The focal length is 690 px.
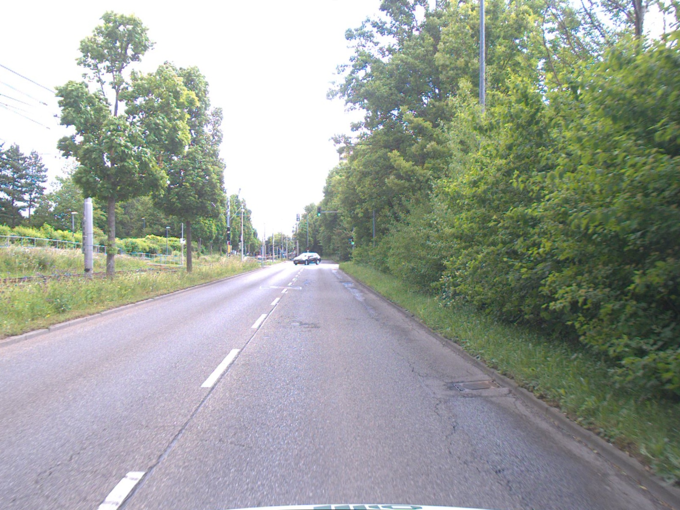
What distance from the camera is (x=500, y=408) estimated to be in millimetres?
6978

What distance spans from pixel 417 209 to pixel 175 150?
800cm

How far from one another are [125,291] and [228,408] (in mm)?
13297

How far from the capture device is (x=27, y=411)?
257 inches

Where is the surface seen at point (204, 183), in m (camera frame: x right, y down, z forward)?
(-6.45, -3.23, 32.55)

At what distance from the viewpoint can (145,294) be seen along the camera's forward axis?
21.3 meters

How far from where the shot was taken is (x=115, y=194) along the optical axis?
20.8m

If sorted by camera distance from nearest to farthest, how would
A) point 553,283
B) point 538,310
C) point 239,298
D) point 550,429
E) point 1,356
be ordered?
1. point 550,429
2. point 553,283
3. point 538,310
4. point 1,356
5. point 239,298

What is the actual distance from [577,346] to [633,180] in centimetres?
468

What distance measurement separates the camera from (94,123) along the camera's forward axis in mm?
20549

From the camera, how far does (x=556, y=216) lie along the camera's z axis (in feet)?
21.9

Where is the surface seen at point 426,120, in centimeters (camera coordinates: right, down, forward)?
(347, -513, 2745)

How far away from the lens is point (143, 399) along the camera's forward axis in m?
7.14

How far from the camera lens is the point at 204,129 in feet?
109

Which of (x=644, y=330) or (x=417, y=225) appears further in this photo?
(x=417, y=225)

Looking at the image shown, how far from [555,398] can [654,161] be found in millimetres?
2585

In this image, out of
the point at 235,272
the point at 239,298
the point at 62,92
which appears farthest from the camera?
the point at 235,272

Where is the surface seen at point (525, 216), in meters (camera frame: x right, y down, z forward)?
(2.23, -0.44, 8.26)

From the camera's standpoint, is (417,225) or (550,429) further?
(417,225)

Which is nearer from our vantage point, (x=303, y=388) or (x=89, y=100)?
(x=303, y=388)

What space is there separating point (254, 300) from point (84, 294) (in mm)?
6710

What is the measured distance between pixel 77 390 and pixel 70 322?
21.9 ft

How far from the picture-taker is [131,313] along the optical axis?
54.4ft
